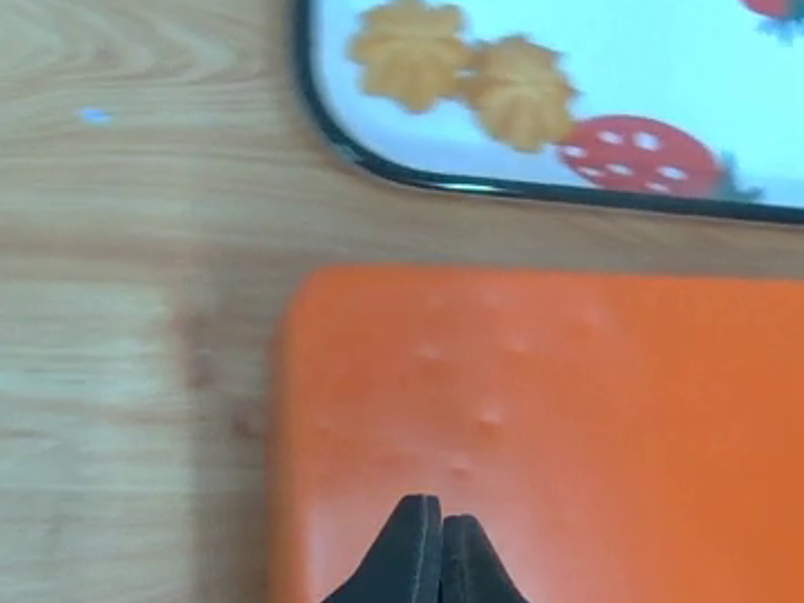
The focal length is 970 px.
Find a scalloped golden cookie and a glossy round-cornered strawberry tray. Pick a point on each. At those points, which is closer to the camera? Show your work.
Scalloped golden cookie: pixel (408, 48), depth ≈ 34.1 cm
Glossy round-cornered strawberry tray: pixel (784, 39), depth ≈ 38.7 cm
Comparison: 34.1 < 38.7
Closer: scalloped golden cookie
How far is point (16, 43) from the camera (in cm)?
30.7
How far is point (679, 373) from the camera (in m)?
0.283
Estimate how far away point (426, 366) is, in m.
0.263
